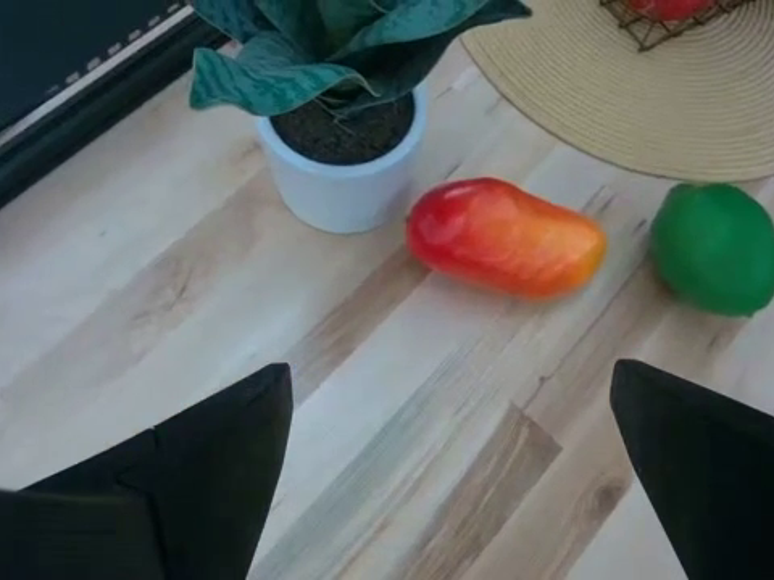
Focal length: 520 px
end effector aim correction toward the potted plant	Left by 4 centimetres, up by 4 centimetres.
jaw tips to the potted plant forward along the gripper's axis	20 centimetres.
